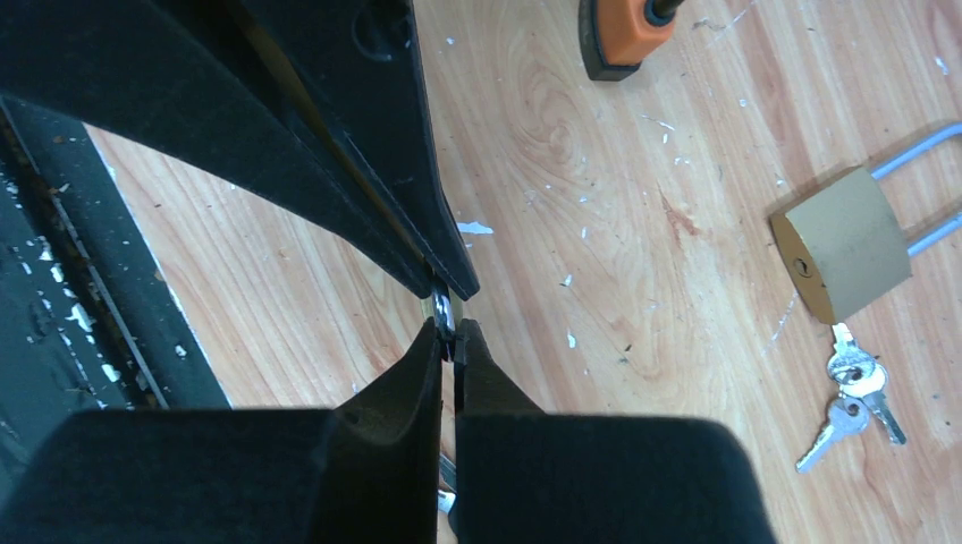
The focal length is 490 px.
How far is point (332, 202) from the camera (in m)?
0.10
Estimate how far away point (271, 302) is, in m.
0.19
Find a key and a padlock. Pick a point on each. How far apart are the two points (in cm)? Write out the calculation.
Key: at (850, 416), depth ≈ 22.9 cm
Padlock: at (846, 252), depth ≈ 20.7 cm
Gap across the image ≈ 7.9 cm
Depth gap = 22.9 − 20.7 = 2.2 cm
Distance = √(gap across the image² + depth gap²) = √(7.9² + 2.2²) = 8.2 cm
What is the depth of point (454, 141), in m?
0.20
